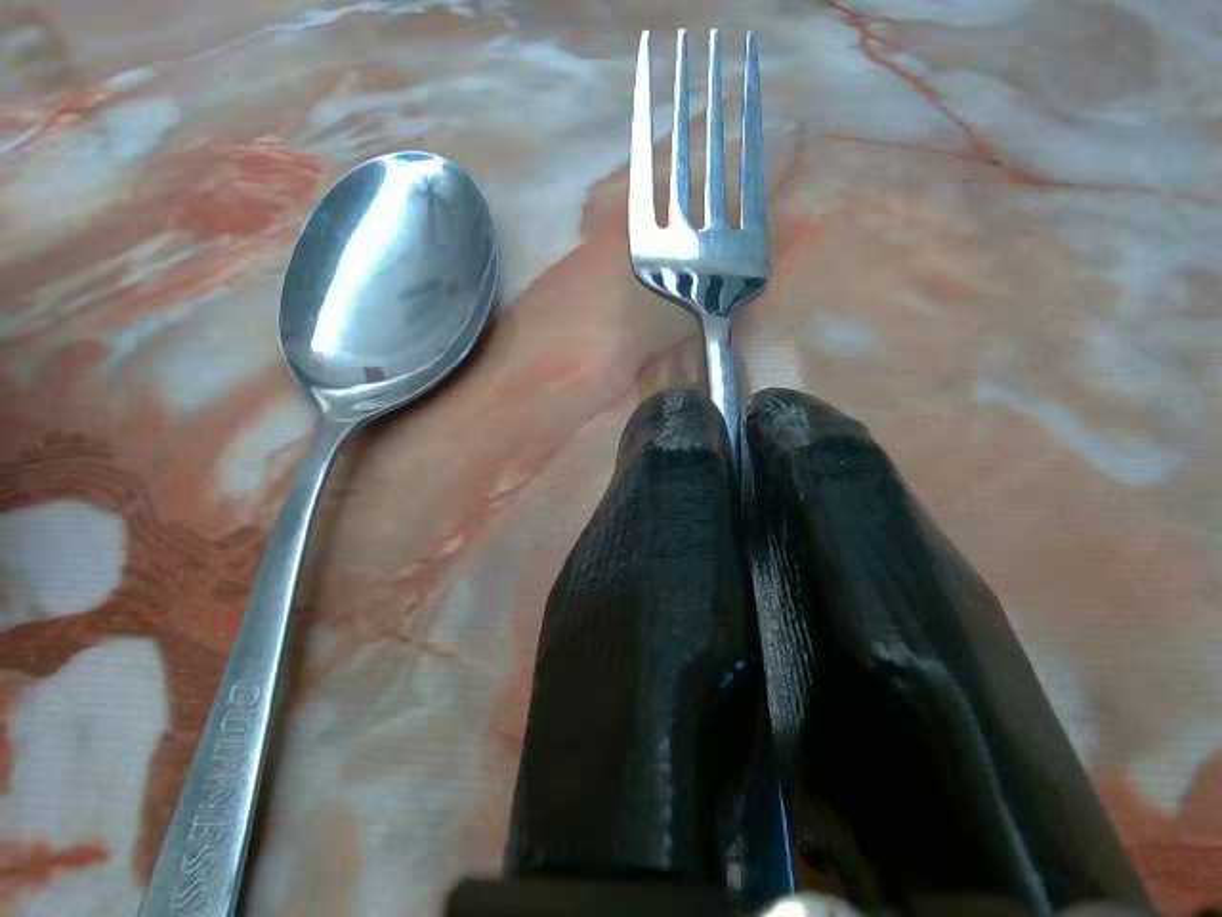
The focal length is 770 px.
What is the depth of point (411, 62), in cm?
22.0
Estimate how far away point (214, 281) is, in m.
0.157
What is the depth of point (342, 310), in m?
0.134
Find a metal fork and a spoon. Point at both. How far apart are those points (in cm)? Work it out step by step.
Metal fork: pixel (715, 266), depth ≈ 14.4 cm
Spoon: pixel (388, 295), depth ≈ 13.5 cm
Gap in the image plane ≈ 5.9 cm
Depth gap = 14.4 - 13.5 = 0.9 cm
Total distance = √(gap in the image plane² + depth gap²) = √(5.9² + 0.9²) = 6.0 cm
